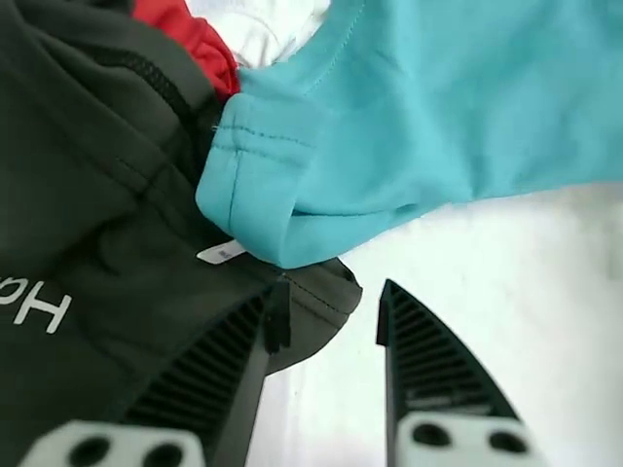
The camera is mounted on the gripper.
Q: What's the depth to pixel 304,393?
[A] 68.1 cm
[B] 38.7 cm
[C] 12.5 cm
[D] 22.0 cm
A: D
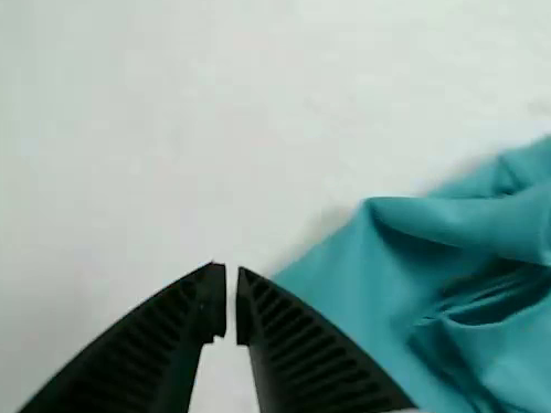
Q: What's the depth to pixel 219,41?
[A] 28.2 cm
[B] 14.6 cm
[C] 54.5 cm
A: A
